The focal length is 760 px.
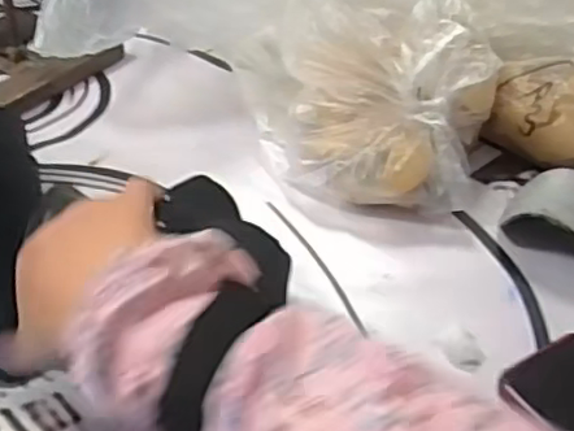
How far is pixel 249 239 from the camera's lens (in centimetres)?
49.1

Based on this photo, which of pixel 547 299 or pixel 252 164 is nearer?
pixel 547 299

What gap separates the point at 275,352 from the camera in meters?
0.26

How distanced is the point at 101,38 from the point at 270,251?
29.6cm

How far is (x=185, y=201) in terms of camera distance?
475 mm

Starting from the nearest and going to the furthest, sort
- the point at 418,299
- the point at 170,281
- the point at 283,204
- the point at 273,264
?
the point at 170,281 → the point at 273,264 → the point at 418,299 → the point at 283,204

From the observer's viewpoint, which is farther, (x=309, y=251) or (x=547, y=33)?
(x=547, y=33)

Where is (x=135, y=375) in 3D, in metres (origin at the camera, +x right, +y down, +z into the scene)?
(-0.057, 0.060, 0.291)

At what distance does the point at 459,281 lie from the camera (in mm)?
573

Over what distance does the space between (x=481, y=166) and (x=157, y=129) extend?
0.988ft

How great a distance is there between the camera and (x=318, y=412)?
246 mm

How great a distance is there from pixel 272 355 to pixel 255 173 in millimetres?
401

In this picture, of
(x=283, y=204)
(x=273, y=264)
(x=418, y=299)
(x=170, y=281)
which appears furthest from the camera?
(x=283, y=204)

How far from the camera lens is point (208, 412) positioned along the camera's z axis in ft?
0.88

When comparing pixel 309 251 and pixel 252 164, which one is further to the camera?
pixel 252 164

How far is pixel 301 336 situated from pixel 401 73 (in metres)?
0.42

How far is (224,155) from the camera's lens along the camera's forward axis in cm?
66.8

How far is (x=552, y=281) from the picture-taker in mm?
582

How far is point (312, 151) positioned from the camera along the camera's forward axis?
0.65m

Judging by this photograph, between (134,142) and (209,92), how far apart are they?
0.11 meters

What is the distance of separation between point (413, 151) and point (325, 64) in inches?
4.51

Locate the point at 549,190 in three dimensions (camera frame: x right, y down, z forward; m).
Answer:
(0.211, -0.021, 0.610)

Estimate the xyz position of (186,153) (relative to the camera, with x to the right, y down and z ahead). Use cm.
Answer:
(-8.8, -5.5, 66.9)
